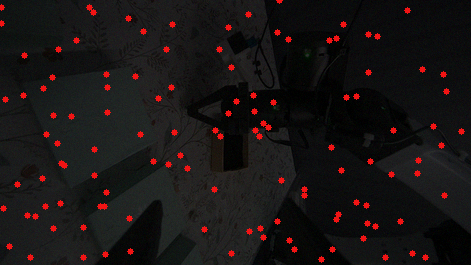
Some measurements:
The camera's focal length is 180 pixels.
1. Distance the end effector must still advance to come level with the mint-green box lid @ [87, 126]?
About 83 mm.
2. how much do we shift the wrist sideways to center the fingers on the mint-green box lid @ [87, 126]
Left by 130 mm.
